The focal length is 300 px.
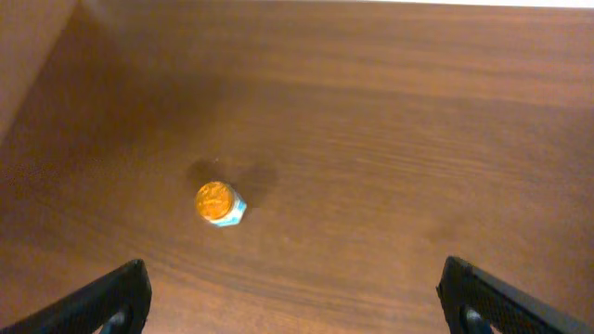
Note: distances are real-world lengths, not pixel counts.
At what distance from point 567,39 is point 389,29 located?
0.217 m

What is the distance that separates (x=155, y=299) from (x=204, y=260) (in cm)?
6.9

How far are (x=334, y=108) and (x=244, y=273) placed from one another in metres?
0.227

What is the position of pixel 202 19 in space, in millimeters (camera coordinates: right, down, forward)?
(-151, -234, 473)

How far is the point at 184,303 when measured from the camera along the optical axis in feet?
1.087

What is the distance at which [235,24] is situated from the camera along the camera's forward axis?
459mm

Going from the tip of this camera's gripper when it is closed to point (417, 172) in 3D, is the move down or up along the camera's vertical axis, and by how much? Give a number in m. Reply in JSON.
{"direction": "up", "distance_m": 0.029}

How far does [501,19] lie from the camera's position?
397mm

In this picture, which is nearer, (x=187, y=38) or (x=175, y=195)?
(x=175, y=195)

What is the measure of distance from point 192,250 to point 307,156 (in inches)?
6.92

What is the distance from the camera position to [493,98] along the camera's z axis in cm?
36.1

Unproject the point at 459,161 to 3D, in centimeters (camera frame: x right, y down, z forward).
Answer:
(18.4, -0.7, 34.1)

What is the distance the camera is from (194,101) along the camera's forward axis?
1.384 ft

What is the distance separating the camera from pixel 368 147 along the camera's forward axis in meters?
0.363

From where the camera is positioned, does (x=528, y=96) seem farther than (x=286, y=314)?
Yes

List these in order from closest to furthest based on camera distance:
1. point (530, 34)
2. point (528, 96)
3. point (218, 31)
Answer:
point (528, 96) → point (530, 34) → point (218, 31)

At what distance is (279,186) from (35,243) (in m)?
0.324

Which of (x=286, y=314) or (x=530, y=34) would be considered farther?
(x=530, y=34)

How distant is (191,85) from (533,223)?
45.1cm

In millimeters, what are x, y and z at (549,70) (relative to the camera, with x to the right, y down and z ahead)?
(306, -118, 362)

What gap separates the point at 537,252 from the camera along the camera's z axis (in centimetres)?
30.0

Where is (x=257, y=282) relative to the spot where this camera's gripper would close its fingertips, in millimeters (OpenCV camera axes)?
(-44, 91, 233)

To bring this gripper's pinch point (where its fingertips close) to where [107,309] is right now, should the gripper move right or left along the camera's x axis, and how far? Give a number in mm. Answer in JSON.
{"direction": "left", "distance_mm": 47}

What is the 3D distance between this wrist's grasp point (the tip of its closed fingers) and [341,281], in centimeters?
24.2

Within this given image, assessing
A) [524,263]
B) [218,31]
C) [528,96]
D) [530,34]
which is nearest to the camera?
[524,263]

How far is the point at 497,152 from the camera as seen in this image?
339mm

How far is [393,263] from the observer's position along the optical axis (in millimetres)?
316
